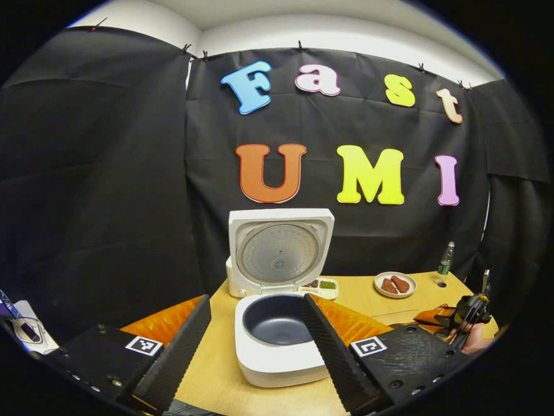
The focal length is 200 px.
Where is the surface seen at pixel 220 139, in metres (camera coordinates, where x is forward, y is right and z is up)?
(0.859, -0.262, 0.368)

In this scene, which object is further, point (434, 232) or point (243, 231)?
point (434, 232)

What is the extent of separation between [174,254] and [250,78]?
1.04 metres

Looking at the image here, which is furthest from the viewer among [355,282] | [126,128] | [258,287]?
[355,282]

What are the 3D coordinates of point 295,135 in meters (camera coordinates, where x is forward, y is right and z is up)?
(0.847, 0.088, 0.372)

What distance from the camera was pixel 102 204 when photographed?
50.9 cm

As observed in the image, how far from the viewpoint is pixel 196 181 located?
0.88 m

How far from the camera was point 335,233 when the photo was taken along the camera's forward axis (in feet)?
2.90

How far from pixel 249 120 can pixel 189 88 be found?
0.42m

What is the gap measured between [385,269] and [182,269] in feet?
3.35

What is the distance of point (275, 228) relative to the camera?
0.41 metres

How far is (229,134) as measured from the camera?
857 mm

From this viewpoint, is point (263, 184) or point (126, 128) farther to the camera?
point (263, 184)

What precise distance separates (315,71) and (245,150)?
0.60 m

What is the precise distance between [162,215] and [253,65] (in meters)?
0.94

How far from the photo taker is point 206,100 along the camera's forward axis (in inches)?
32.20

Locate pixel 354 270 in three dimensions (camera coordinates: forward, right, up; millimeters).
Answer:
(894, 392, -348)

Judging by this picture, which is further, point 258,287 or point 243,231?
point 258,287

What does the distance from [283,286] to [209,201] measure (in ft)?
1.94

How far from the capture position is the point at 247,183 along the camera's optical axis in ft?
2.92

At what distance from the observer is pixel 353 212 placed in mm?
869

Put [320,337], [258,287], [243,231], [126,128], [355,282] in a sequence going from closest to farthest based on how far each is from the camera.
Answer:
[320,337] → [243,231] → [258,287] → [126,128] → [355,282]

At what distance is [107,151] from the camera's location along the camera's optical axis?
501mm
